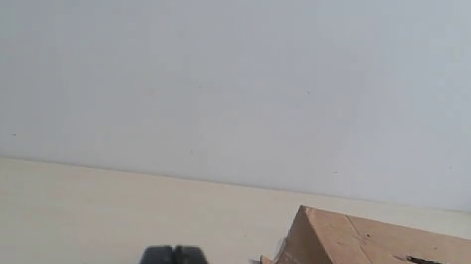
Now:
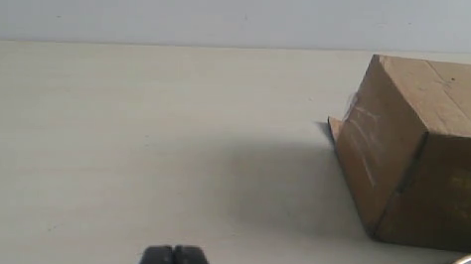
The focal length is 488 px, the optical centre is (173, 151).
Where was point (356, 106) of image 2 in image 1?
[285, 251]
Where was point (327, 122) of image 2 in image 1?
[259, 261]
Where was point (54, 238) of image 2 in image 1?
out of view
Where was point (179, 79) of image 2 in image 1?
[124, 206]
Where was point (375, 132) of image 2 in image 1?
out of view
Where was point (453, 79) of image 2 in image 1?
[368, 236]
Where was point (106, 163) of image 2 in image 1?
out of view
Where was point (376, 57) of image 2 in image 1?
[302, 207]
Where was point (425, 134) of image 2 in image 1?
out of view
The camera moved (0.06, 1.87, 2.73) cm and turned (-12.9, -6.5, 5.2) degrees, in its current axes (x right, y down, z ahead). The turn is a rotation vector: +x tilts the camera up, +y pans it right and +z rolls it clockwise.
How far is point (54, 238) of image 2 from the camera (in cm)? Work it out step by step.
In image 1: out of view, so can't triangulate
Estimated depth: about 37.1 cm
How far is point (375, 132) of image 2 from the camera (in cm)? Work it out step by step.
In image 1: out of view, so can't triangulate
Estimated depth: about 41.9 cm
